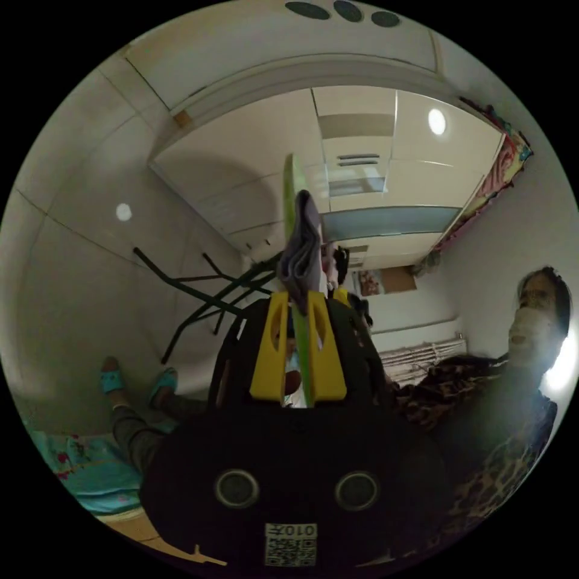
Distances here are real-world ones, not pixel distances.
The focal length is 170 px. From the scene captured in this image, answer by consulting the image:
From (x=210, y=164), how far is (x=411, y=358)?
316.6 centimetres

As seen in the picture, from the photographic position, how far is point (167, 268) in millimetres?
854

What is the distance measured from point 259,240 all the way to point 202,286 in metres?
0.736

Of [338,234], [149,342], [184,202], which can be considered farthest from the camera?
[338,234]

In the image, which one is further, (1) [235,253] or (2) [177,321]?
(1) [235,253]

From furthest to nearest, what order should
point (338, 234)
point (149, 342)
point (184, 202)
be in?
1. point (338, 234)
2. point (184, 202)
3. point (149, 342)

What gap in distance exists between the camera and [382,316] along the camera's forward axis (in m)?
2.611

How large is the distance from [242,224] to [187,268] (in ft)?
1.960

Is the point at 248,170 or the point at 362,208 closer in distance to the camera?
the point at 248,170

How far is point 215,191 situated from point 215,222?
1.138 feet

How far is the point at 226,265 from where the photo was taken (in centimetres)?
147.7

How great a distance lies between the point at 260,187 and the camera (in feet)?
3.173

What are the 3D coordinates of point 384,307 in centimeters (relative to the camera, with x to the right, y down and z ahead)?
(159.9, 21.1, 264.8)

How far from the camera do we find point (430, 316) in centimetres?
238.7

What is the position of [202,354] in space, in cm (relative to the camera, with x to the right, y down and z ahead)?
(-61.9, 41.9, 105.1)

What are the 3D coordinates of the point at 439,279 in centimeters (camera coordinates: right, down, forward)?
(285.8, -29.7, 250.8)

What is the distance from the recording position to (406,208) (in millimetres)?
1154

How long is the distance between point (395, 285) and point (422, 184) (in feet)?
6.829

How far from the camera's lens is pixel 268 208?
46.17 inches

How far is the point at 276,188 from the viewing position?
0.993m

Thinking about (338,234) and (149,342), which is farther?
(338,234)

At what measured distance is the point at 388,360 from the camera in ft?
7.157

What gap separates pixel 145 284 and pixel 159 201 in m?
0.516
